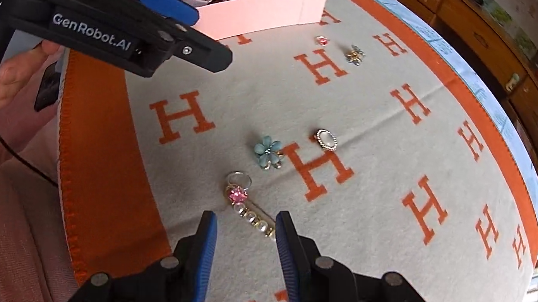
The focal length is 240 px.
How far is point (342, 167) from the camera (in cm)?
17.0
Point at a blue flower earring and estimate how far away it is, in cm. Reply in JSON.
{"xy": [269, 152], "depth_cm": 17.2}
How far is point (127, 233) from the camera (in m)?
0.14
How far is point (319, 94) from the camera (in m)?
0.20
